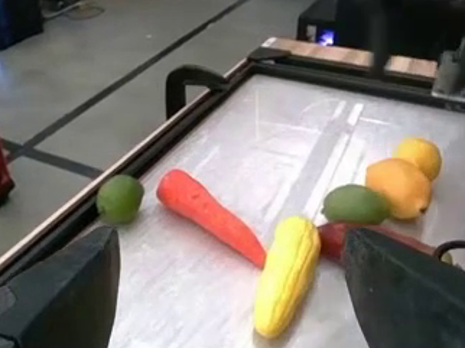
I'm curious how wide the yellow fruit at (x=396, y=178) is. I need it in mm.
44
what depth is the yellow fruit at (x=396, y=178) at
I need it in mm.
465
